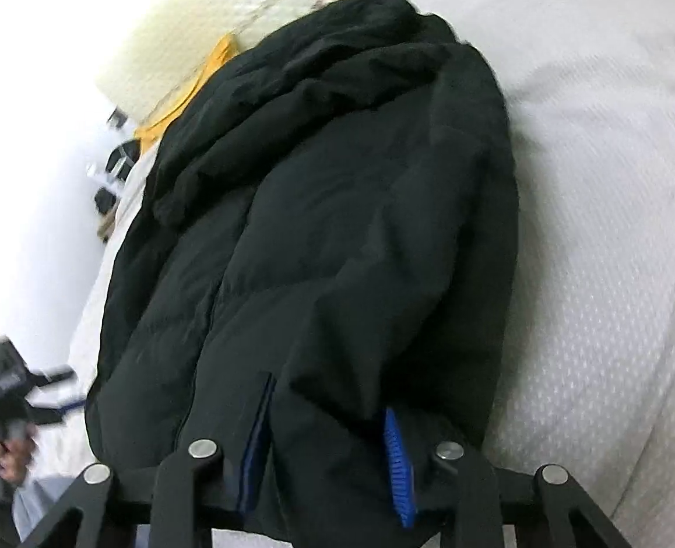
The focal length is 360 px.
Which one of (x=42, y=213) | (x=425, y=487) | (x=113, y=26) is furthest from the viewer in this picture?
(x=42, y=213)

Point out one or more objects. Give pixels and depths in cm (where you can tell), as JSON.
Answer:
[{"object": "bed", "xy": [649, 257]}, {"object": "jacket", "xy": [328, 234], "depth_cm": 23.4}, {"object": "orange garment", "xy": [194, 88]}]

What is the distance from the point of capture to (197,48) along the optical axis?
1.078 meters

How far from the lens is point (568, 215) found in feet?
0.572

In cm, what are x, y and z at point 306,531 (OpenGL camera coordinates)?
(-0.8, -7.2, -8.1)

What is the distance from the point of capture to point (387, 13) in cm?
29.6

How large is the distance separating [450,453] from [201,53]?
1.453 metres

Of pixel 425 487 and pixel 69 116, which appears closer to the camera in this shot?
pixel 425 487

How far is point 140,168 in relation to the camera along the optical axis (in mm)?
1118

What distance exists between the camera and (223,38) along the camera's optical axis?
3.371 feet

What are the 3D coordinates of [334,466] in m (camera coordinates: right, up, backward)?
(0.000, -0.053, -0.088)

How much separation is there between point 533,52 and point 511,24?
0.296ft

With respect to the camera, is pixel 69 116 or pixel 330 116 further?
pixel 69 116

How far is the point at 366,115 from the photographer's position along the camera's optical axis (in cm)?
29.3

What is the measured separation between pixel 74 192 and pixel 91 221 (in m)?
0.193

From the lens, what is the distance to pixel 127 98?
1227mm

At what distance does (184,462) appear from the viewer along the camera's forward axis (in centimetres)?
6.9

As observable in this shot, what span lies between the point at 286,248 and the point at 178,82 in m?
1.347
